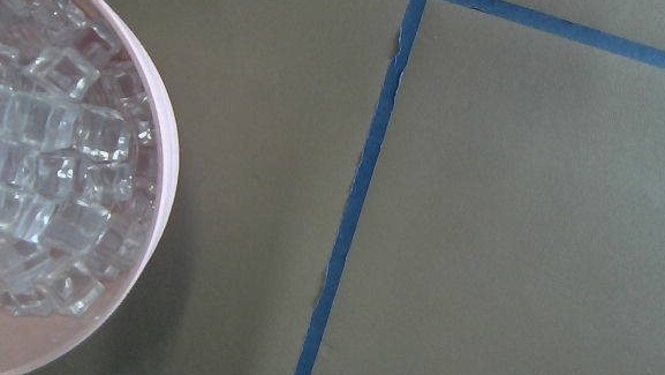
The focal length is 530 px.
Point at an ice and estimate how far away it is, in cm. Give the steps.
Pixel: (60, 69)
Edge pixels: (40, 54), (86, 91)
Apparent size = √((86 - 40)² + (91 - 54)²) = 59 px
True size ≈ 2.9 cm
Depth = focal length × true size / apparent size = 530 × 2.9 / 59 = 26.1 cm
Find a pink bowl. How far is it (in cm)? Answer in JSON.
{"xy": [31, 340], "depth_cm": 24.5}
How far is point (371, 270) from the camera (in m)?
0.326
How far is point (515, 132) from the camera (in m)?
0.321
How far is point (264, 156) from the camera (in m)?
0.321
